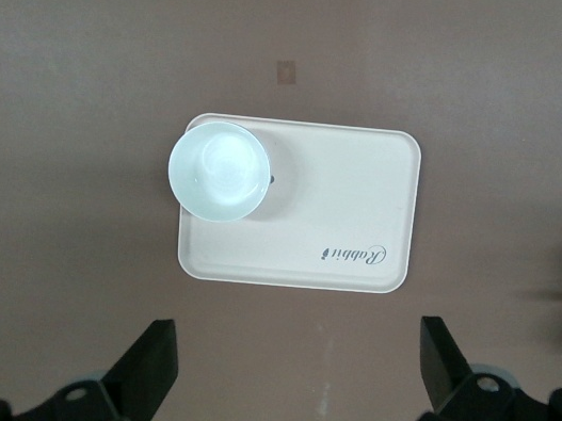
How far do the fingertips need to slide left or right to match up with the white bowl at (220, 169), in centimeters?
13 centimeters to the left
